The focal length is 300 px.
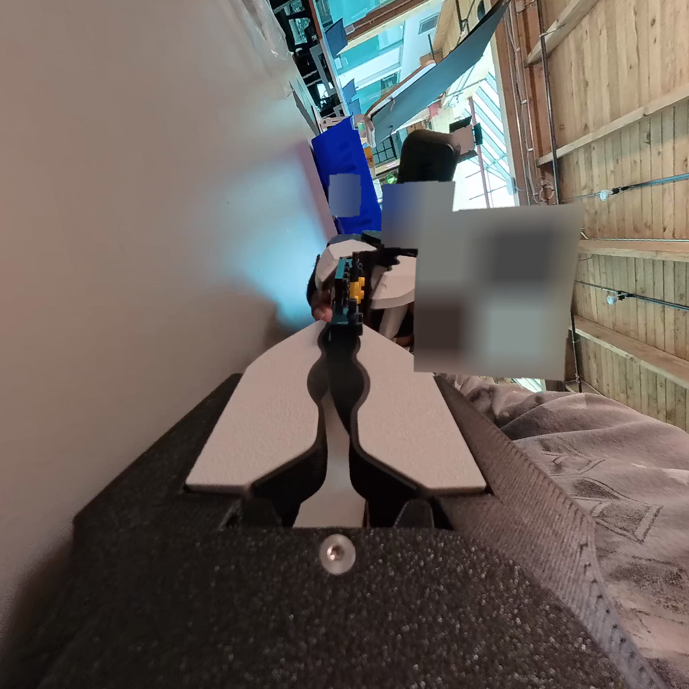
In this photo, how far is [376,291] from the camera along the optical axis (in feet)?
0.56

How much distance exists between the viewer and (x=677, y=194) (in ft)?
9.16

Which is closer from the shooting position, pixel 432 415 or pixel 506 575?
pixel 506 575

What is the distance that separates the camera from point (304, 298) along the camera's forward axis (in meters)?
0.29

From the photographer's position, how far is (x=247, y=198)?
0.23 m

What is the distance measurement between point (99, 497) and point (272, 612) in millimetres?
60

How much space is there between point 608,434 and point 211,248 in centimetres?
40.4

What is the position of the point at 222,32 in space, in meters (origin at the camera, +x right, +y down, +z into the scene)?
(-0.110, -0.281, 0.272)

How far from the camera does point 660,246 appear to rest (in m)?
2.91

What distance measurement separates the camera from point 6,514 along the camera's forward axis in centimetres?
6.2

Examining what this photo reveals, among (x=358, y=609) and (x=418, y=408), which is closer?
(x=358, y=609)

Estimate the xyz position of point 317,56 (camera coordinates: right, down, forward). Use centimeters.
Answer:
(-23.7, -251.1, 263.7)

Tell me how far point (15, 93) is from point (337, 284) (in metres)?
0.11

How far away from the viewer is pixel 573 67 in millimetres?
3627

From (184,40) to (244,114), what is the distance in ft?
0.25

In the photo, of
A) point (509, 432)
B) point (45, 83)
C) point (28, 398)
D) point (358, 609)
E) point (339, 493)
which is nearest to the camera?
point (358, 609)

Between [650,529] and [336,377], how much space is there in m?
0.28

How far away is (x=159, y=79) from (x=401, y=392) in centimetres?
20.2

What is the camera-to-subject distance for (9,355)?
0.07 m

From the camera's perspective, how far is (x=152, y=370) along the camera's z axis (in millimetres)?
105

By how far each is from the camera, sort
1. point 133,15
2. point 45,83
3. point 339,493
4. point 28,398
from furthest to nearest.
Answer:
1. point 339,493
2. point 133,15
3. point 45,83
4. point 28,398

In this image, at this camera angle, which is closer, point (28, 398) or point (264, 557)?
point (264, 557)

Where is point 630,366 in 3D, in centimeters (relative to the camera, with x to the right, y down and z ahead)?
(373.1, 28.7, 397.5)
